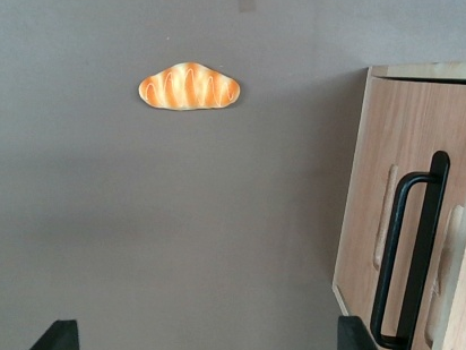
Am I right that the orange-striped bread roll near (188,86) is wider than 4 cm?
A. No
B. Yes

B

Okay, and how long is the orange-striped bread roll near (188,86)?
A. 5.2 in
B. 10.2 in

A

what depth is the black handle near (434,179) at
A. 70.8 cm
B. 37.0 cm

B

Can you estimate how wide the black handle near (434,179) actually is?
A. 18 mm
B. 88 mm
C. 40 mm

C

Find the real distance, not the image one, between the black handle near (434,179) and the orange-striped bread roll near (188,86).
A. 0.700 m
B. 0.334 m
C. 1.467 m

B

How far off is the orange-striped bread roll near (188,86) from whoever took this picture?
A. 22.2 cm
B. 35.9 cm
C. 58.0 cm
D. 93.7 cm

C

